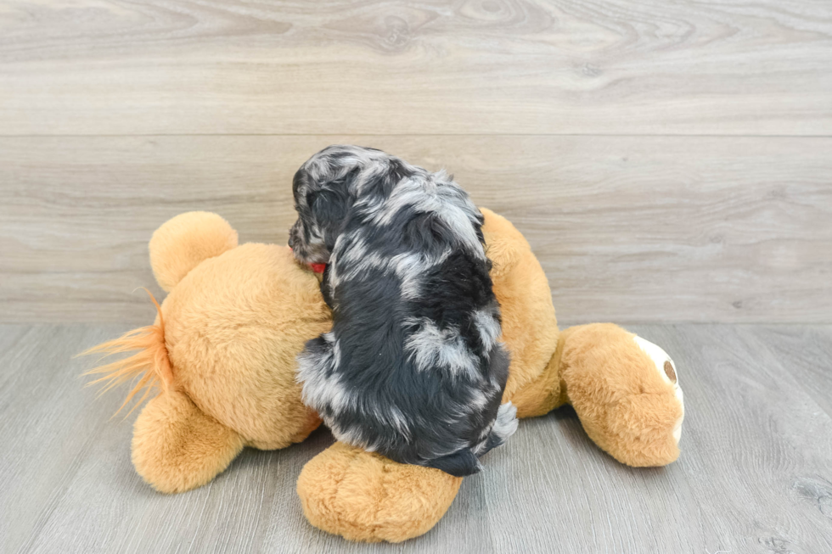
How far off is the plush toy bear seen at <262, 405> from whoever took this picture? Write numbers in words. Answer: Twenty-three inches
Say the depth of the spot at pixel <789, 157>. Write numbers in words. Answer: Thirty-one inches
What's the distance from my viewpoint to the blue merle puppy seen at <401, 311>? Write numbers in words. Answer: Twenty-one inches
Please compute the straight-line distance between the plush toy bear seen at <262, 405> and the spot at pixel <16, 457>. Write numbers in words. Answer: Nine inches
